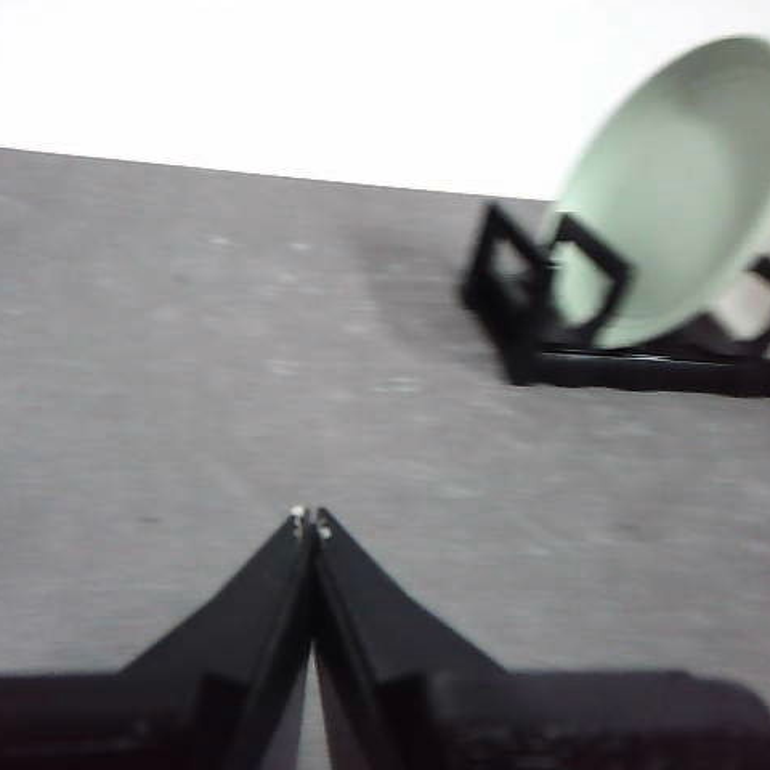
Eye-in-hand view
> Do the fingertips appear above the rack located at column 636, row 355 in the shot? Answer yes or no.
No.
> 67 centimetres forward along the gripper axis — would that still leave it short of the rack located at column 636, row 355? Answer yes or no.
no
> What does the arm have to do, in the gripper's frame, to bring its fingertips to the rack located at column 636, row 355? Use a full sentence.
Move 20.4 centimetres to the right, 7.1 centimetres down and 32.2 centimetres forward.
